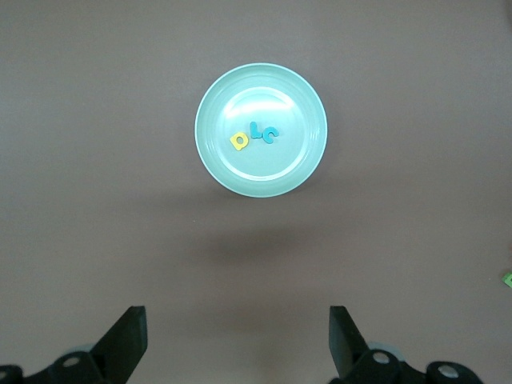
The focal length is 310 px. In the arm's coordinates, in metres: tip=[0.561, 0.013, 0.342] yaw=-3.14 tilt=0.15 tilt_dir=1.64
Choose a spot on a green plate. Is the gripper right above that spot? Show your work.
Green plate: at (260, 174)
Going straight down, the gripper lands at: (249, 186)
Error right in the picture ≈ 0.017 m
Error up in the picture ≈ 0.017 m
Picture right, in the arm's axes = (cos(yaw), sin(yaw)) = (cos(-3.14), sin(-3.14)) = (-1.000, -0.002)
Picture up, in the arm's axes = (-sin(yaw), cos(yaw)) = (0.002, -1.000)
Move = error right × picture right + error up × picture up = 0.017 × (-1.000, -0.002) + 0.017 × (0.002, -1.000) = (-0.017, -0.017) m
New position = tip + move = (0.561, 0.013) + (-0.017, -0.017) = (0.544, -0.004) m
Distance to move = √((-0.017)² + (-0.017)²) = 0.024 m
Lined up (within 0.02 m)? 0.024 ≥ 0.02, so no
